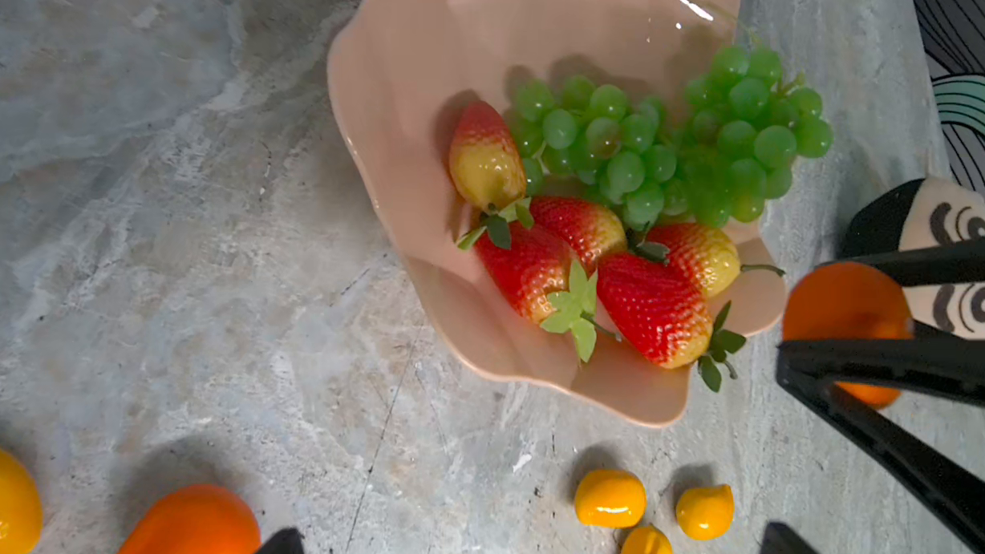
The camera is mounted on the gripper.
<question>Along the horizontal axis, is the red strawberry at (574, 219) to the left of the gripper? Return a boolean.</question>
<answer>False</answer>
<question>Does moving the gripper forward 0.1 metres result in the fingertips stopping short of the red strawberry at (574, 219)? Return a boolean.</question>
<answer>True</answer>
